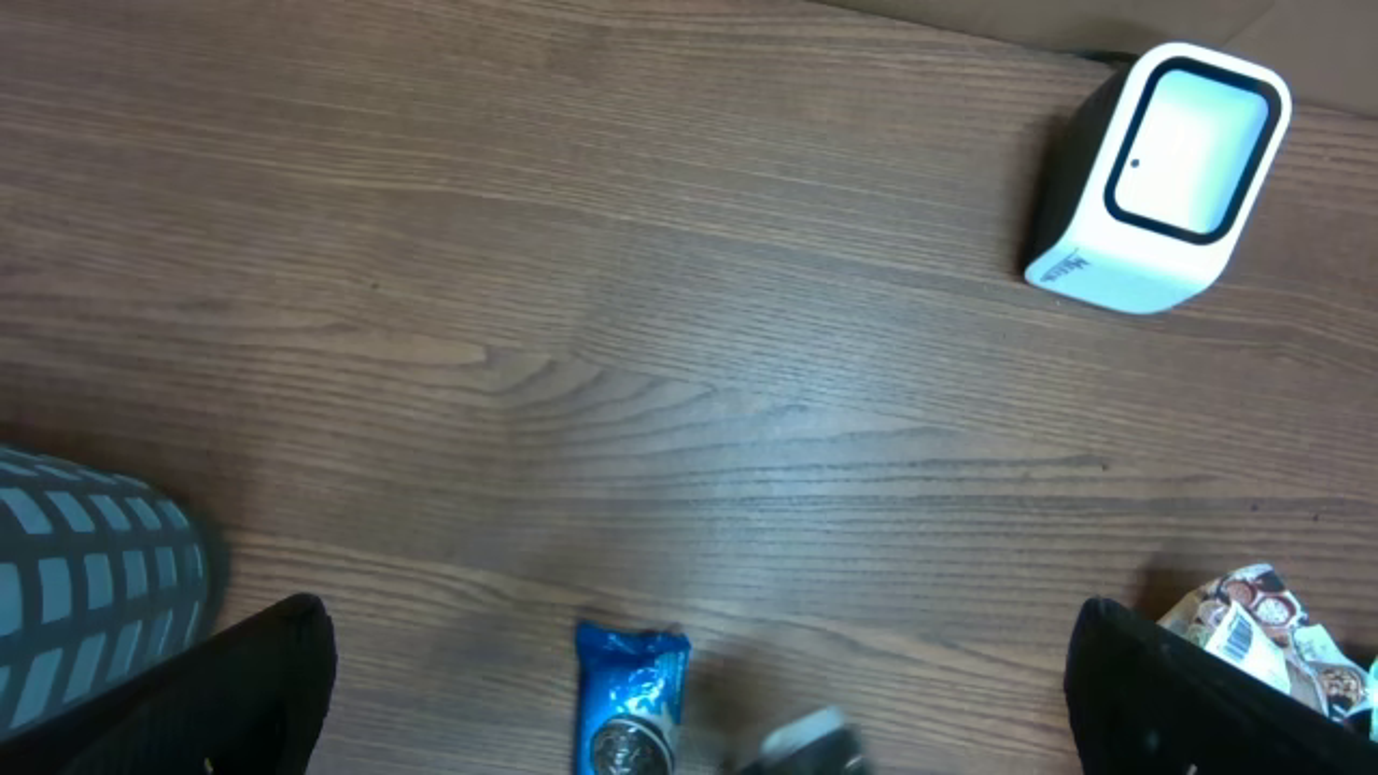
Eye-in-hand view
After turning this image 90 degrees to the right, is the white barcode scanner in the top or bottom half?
bottom
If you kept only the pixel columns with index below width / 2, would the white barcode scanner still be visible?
no
